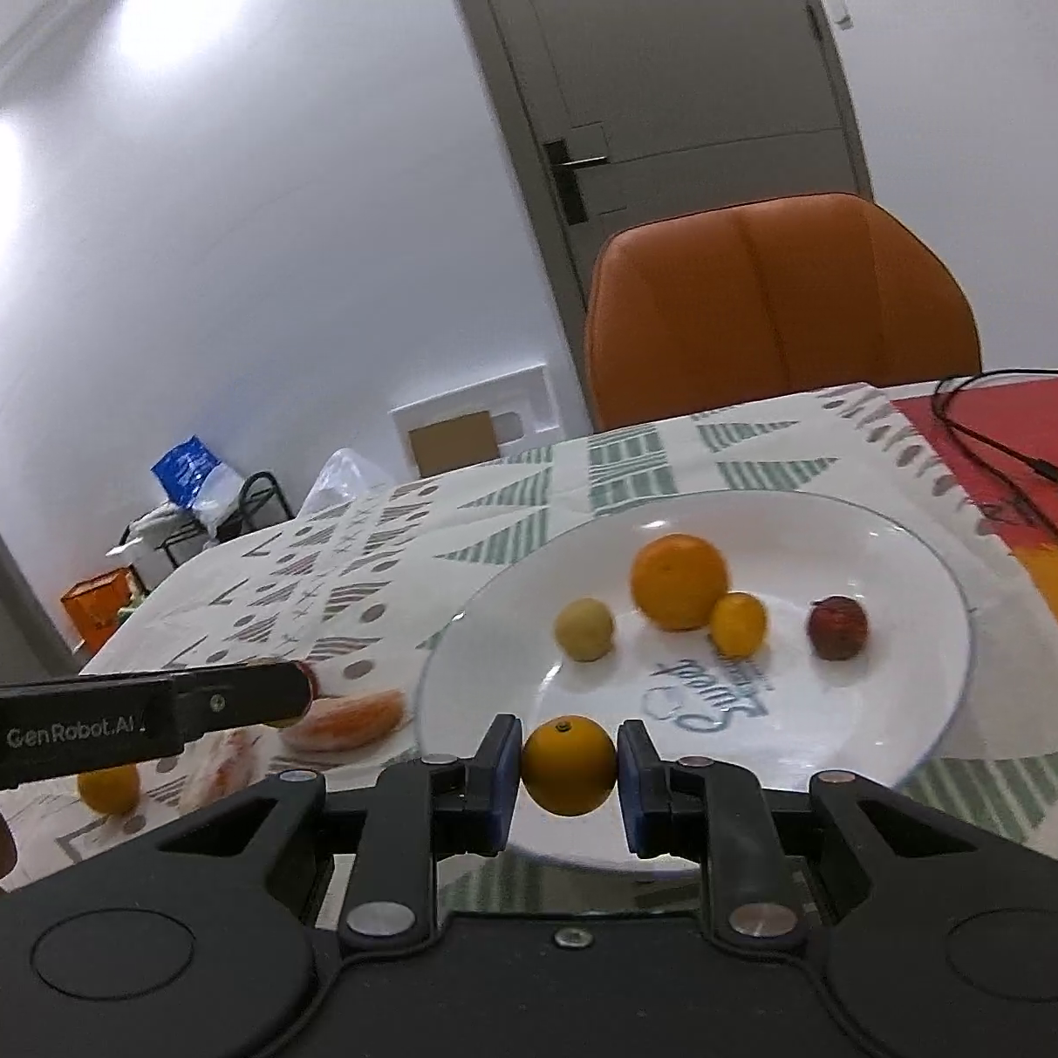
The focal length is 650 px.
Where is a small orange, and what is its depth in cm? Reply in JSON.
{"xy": [736, 619], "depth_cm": 25.2}
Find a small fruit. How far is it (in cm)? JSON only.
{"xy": [566, 757], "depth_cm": 11.9}
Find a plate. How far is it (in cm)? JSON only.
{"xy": [789, 714], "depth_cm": 22.5}
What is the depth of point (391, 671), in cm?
32.7
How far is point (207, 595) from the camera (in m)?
0.50
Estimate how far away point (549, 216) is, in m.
1.47
